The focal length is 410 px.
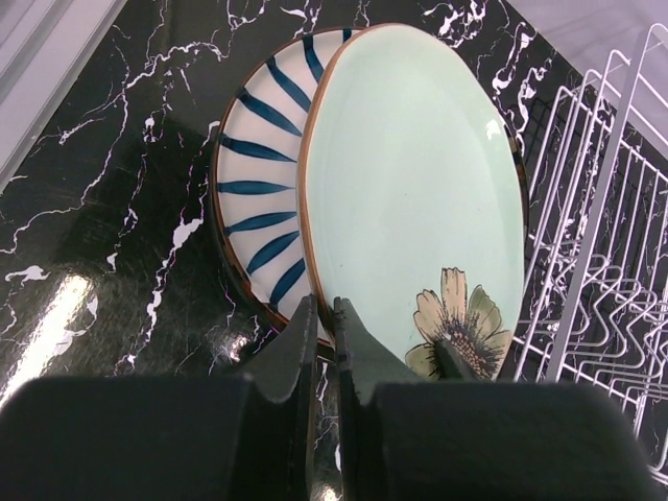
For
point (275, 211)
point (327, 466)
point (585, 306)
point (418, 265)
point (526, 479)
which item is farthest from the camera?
point (585, 306)

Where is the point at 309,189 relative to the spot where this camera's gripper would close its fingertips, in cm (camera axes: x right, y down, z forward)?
(-0.8, -4.3, 0.2)

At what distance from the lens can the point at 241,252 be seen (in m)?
0.224

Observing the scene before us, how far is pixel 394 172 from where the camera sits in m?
0.196

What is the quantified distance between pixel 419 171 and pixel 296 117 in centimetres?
8.3

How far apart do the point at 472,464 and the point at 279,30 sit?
1.254 feet

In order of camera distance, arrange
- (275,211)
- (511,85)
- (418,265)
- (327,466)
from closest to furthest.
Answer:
1. (418,265)
2. (275,211)
3. (327,466)
4. (511,85)

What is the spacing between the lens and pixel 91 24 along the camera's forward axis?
29.2 centimetres

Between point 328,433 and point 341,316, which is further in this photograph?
point 328,433

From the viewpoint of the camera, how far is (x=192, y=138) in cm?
31.2

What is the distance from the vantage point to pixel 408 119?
202mm

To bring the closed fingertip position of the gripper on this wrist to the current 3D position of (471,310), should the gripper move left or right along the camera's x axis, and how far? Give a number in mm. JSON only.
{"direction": "right", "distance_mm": 78}

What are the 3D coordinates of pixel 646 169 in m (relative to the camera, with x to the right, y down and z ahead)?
(0.438, -0.119, 0.566)

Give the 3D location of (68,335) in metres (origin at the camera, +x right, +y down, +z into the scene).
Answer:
(-0.181, 0.055, 0.272)

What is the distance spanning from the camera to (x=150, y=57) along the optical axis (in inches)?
11.88

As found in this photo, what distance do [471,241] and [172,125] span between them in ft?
0.761

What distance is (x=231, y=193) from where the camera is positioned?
22.2 cm

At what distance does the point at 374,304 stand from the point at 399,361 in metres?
0.096

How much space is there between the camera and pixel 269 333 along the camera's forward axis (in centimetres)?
33.1

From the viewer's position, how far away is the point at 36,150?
0.269 metres

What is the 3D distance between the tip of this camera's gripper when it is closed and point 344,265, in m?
0.025

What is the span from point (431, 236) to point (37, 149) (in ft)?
0.865

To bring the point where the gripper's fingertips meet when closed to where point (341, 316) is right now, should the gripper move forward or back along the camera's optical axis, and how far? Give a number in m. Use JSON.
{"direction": "back", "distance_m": 0.018}

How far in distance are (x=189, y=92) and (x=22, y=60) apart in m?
0.111

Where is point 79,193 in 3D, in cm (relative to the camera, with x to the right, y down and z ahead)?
(-17.7, -4.2, 27.9)

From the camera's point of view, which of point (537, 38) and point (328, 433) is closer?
point (328, 433)

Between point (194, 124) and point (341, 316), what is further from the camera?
point (194, 124)
